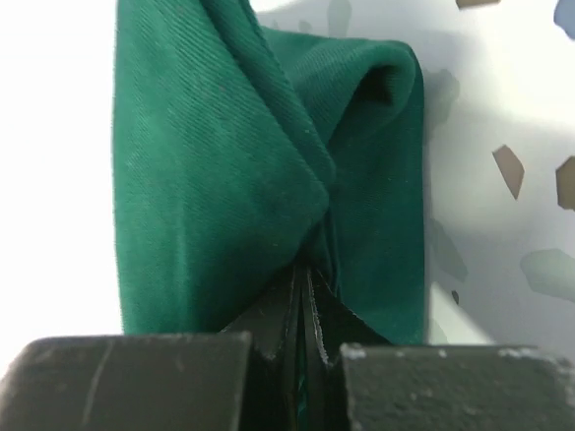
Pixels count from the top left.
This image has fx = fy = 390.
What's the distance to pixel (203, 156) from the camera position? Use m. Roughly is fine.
approx. 0.09 m
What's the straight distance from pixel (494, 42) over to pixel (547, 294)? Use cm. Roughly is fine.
approx. 7 cm
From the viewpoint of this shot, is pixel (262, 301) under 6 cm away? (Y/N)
N
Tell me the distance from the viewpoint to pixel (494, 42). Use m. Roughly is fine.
approx. 0.09 m
